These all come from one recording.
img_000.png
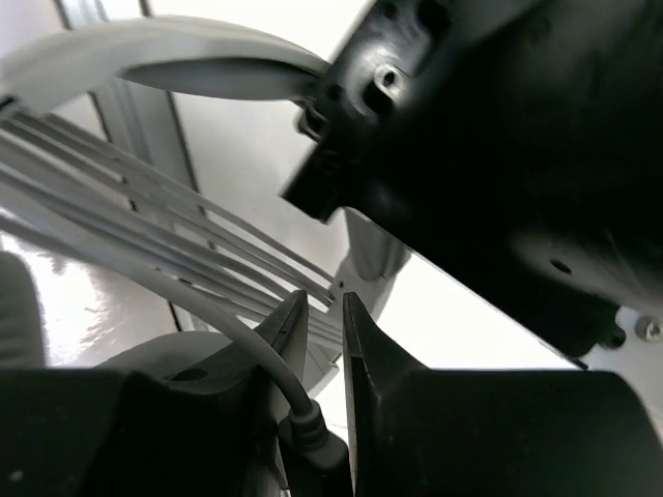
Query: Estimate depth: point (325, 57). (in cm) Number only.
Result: 27
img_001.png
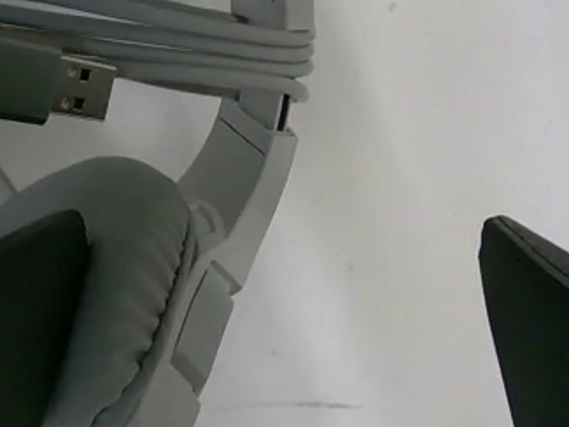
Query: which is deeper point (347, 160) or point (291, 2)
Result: point (347, 160)
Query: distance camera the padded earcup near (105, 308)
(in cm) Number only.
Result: 14
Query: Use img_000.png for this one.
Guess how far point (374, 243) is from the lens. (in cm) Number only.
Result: 19
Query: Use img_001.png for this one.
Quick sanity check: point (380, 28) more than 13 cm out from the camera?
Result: Yes.
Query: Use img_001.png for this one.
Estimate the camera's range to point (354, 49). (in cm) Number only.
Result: 33
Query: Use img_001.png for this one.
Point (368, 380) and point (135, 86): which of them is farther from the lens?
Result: point (368, 380)
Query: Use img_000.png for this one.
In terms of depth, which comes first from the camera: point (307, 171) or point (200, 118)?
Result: point (307, 171)
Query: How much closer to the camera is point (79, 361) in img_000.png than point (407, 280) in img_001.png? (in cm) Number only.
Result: 12
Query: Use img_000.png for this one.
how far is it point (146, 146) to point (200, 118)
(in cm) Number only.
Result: 4
